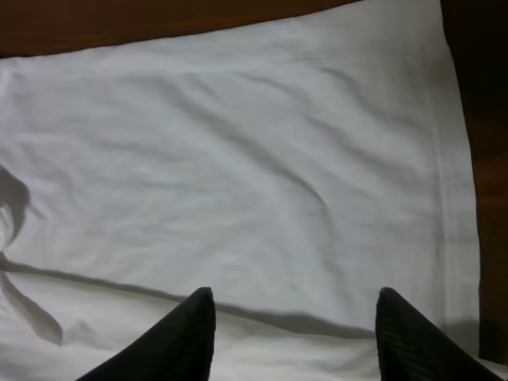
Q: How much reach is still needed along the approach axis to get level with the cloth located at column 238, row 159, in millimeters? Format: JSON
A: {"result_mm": 159}
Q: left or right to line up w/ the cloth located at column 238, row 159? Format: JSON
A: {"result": "left"}
